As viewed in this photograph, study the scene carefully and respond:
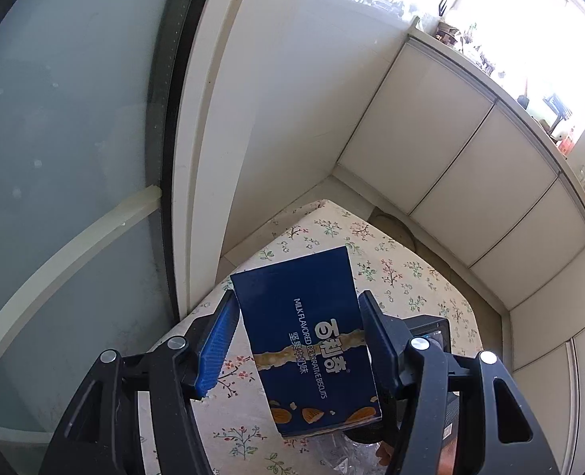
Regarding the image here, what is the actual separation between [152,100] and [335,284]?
0.428ft

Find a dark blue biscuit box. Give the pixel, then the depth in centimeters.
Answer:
[308, 342], 10.2 centimeters

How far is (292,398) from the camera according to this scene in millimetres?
97

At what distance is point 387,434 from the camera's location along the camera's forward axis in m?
0.13

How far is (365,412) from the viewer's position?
0.297 ft

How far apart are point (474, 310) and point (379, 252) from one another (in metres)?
0.86

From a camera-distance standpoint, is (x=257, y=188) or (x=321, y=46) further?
(x=257, y=188)

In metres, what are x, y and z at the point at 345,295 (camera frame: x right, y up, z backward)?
(0.023, -0.025, -0.104)

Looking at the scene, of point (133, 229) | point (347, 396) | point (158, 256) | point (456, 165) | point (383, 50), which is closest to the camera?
point (347, 396)

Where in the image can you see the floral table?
(404,278)

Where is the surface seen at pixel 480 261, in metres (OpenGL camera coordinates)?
(0.857, -0.113, -0.880)

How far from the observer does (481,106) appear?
591mm

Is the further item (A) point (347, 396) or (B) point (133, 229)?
(B) point (133, 229)

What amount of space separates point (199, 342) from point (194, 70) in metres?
0.12

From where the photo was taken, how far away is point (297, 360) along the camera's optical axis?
0.10 metres

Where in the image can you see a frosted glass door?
(60, 173)

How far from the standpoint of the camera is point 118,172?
11.1 centimetres

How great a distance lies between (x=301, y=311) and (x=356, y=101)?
79.6cm

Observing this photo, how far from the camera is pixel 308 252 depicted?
0.41 metres

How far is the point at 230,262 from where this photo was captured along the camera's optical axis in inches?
25.62
